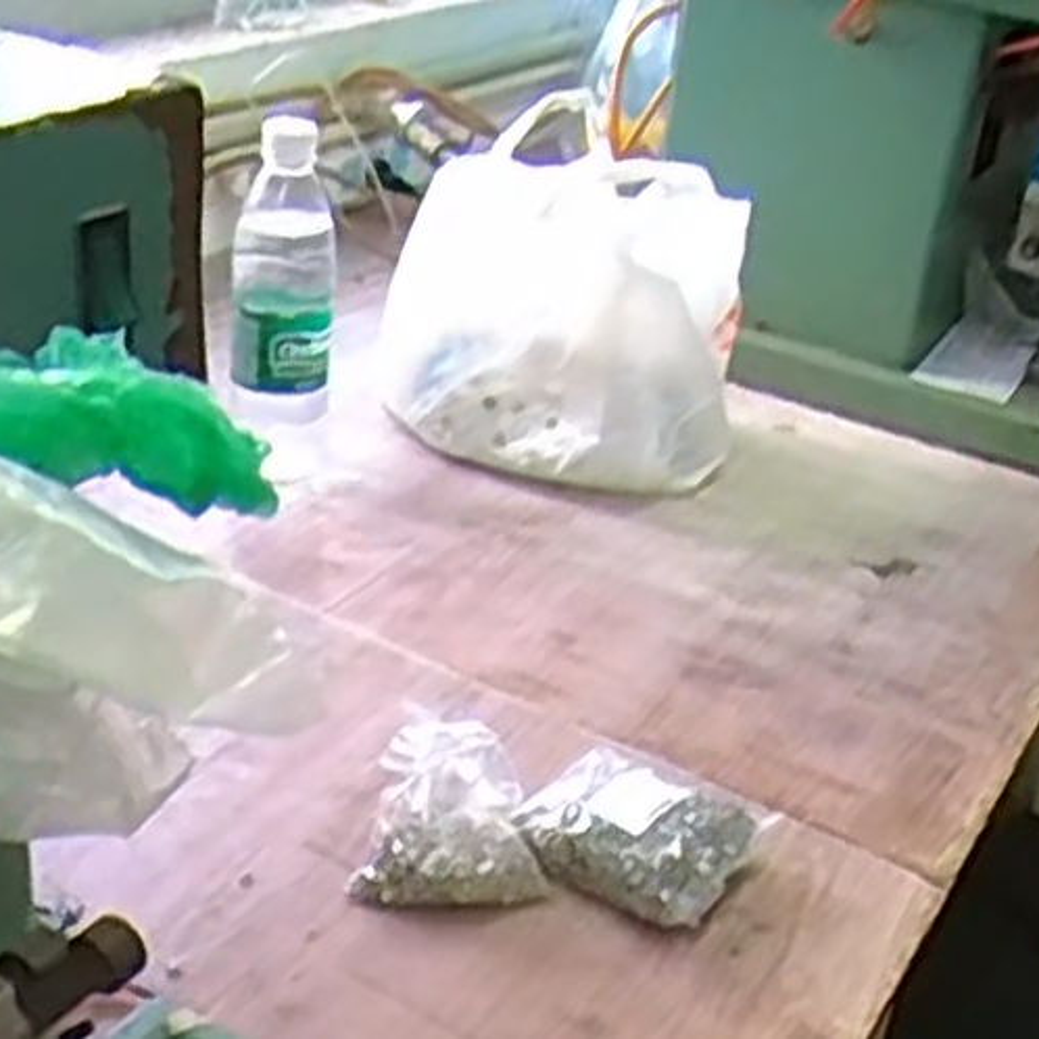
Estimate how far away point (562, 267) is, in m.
0.924
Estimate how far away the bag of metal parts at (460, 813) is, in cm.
66.9
